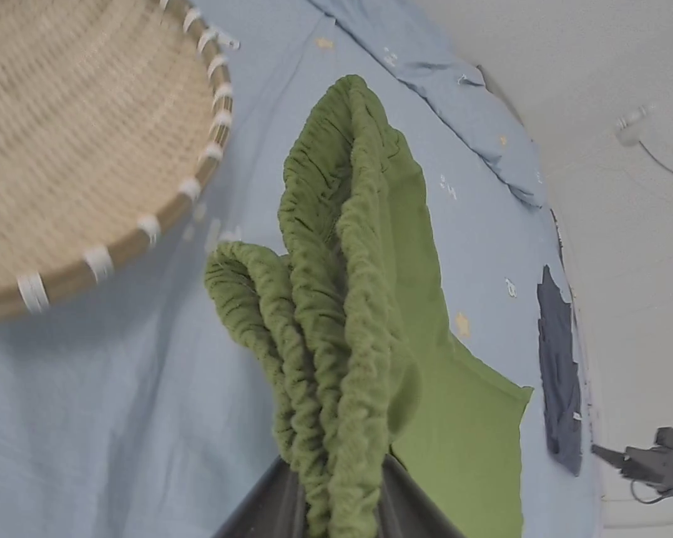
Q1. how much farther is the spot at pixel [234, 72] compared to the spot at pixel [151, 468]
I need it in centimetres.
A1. 14.8cm

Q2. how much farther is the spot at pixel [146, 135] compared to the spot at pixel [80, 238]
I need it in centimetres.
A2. 4.6cm

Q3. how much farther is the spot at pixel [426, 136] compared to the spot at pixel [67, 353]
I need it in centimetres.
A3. 40.6cm

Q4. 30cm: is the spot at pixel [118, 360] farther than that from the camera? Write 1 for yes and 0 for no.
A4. 0

